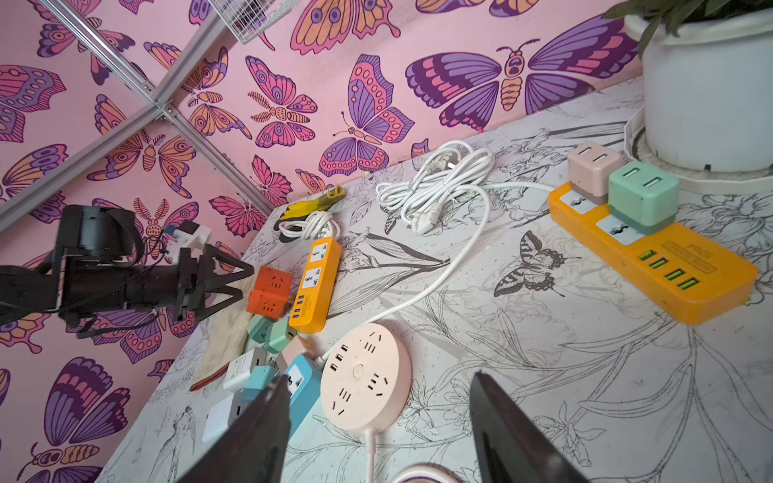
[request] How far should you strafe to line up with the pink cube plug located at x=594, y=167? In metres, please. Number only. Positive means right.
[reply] 0.20
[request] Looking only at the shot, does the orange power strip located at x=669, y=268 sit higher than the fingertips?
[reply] yes
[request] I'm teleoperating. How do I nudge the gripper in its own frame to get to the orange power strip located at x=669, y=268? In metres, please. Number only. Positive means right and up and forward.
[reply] [0.22, -0.03, 0.12]
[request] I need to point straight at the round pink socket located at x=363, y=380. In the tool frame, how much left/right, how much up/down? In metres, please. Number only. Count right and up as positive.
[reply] [-0.02, -0.18]
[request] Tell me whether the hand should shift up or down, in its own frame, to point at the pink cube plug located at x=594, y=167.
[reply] up
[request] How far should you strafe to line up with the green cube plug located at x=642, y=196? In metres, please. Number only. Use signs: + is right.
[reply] 0.20
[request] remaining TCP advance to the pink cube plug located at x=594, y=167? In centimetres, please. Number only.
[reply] 19
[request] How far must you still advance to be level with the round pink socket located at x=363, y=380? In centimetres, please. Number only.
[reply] 14
